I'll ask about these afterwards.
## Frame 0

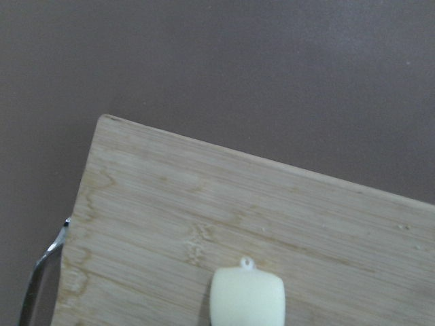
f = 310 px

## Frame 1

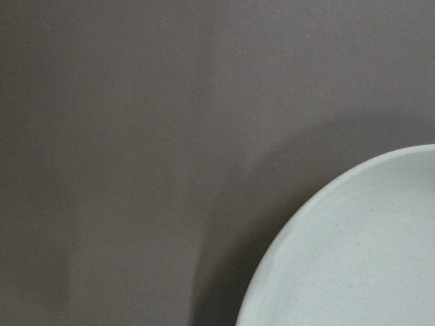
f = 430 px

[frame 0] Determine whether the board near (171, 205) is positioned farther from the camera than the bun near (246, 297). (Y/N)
Y.
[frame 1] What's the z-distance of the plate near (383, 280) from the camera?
21.7 cm.
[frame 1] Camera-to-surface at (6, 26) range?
17.8 cm.
